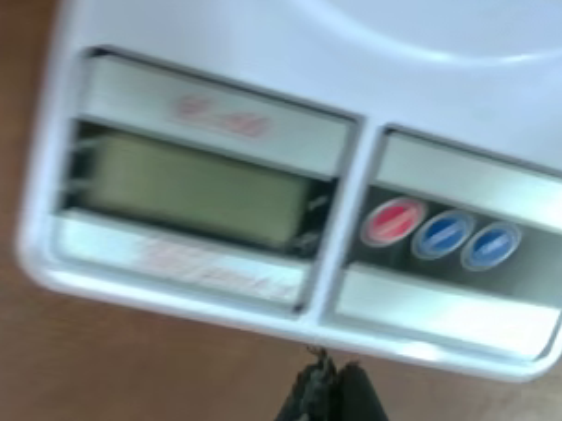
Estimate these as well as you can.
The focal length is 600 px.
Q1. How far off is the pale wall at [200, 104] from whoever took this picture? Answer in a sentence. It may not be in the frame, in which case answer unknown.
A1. unknown

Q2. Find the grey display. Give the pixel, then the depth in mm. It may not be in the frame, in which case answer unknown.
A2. [196, 189], 155 millimetres

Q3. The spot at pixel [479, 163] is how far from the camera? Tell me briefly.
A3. Roughly 154 millimetres.

